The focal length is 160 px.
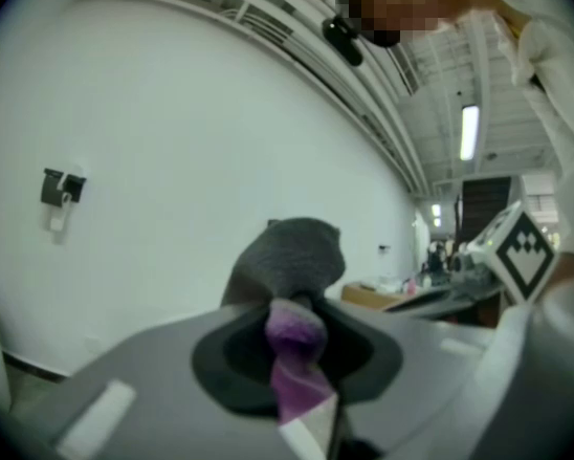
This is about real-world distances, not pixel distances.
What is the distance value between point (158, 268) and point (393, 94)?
236.4cm

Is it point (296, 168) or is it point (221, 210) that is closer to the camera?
point (221, 210)

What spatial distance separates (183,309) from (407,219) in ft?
13.690

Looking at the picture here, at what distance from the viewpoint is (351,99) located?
4.384ft

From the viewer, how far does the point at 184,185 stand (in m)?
0.643

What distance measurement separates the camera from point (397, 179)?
266.6 cm

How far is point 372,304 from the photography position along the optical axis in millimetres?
1146

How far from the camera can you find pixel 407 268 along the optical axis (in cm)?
323.0

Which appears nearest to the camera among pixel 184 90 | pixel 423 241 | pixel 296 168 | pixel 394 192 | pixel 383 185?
pixel 184 90

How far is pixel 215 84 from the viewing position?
2.191 ft

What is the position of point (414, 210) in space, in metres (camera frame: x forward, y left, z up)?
(3.675, -3.572, 0.519)

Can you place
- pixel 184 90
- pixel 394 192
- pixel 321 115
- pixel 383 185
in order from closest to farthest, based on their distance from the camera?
1. pixel 184 90
2. pixel 321 115
3. pixel 383 185
4. pixel 394 192

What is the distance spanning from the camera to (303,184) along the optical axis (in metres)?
1.094

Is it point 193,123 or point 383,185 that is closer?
point 193,123

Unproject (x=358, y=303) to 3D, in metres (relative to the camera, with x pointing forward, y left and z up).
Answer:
(1.237, -0.616, -0.644)

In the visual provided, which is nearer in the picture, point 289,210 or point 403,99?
point 289,210

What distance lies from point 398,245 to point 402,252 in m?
0.409

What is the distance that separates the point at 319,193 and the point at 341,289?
90.9 centimetres

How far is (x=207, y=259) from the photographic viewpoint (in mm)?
719

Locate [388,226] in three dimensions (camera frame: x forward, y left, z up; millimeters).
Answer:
(2185, -1562, 34)

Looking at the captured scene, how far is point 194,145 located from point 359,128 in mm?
1941

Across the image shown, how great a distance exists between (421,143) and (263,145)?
289.0cm

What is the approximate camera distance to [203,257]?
2.323 feet
